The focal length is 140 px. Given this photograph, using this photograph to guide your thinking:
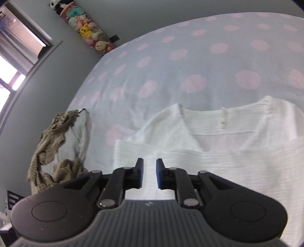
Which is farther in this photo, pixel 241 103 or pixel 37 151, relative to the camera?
pixel 37 151

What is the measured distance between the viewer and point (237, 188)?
61mm

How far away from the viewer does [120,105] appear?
0.481m

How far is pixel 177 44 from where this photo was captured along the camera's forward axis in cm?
51.1

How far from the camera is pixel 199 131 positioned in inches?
11.38

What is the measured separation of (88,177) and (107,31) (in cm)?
208.6

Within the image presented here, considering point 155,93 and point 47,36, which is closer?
point 155,93

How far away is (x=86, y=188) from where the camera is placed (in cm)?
6.5

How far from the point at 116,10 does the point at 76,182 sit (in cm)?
186.9

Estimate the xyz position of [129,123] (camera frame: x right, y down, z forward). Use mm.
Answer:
(-59, -11, 411)

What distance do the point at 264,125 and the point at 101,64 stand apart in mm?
983

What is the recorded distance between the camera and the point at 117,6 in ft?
3.871

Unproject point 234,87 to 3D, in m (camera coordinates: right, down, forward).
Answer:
(0.205, -0.096, 0.291)

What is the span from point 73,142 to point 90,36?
1729mm

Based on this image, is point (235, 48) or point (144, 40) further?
point (144, 40)

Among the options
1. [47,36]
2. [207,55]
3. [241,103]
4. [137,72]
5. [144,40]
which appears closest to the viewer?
[241,103]

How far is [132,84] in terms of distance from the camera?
1.669 feet

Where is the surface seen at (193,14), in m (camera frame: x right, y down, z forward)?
(0.432, -1.123, 1.042)

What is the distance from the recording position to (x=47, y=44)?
1235mm

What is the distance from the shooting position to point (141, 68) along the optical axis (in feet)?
1.778

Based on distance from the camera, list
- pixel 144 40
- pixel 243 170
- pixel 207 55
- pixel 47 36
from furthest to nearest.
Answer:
pixel 47 36 > pixel 144 40 > pixel 207 55 > pixel 243 170

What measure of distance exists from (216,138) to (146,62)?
43.1 cm

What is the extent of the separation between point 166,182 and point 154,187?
0.198 metres
